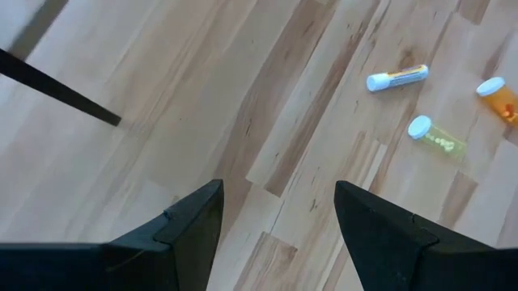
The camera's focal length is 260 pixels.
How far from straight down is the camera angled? 9°
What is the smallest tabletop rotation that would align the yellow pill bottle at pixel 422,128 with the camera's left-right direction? 20°
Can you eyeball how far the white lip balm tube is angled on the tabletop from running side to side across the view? 14°
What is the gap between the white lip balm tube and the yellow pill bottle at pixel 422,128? 0.040 meters
